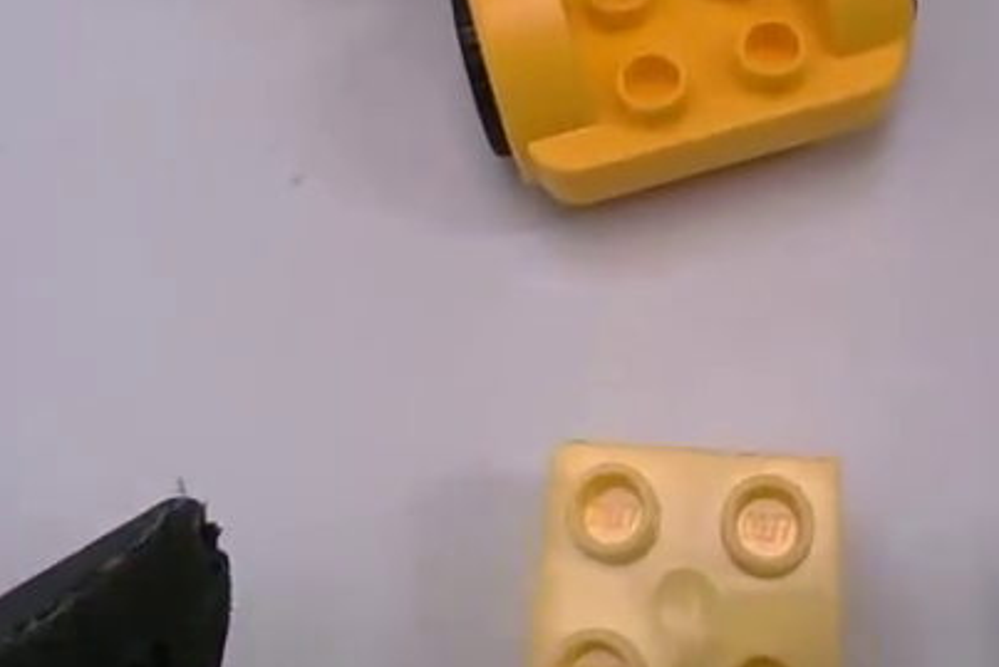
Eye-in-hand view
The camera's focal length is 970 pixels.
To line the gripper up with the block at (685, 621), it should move 0.2 in right and 0.2 in down.
